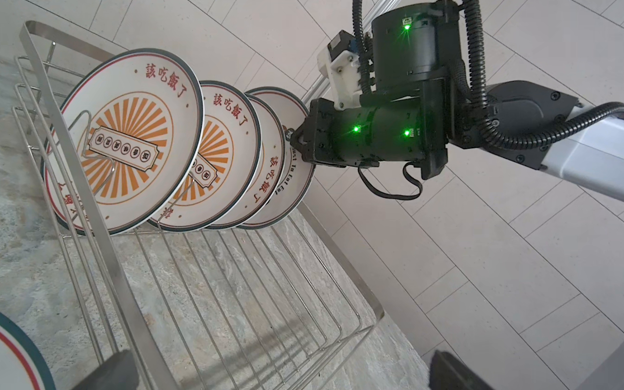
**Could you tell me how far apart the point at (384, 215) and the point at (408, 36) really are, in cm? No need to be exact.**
Roughly 59 cm

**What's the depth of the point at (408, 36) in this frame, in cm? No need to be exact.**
Roughly 27 cm

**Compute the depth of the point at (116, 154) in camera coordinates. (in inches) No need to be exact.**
Roughly 11 in

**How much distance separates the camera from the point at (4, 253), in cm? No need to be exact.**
Roughly 23 cm

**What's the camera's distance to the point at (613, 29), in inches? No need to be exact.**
Roughly 26 in

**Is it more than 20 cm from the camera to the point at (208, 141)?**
Yes

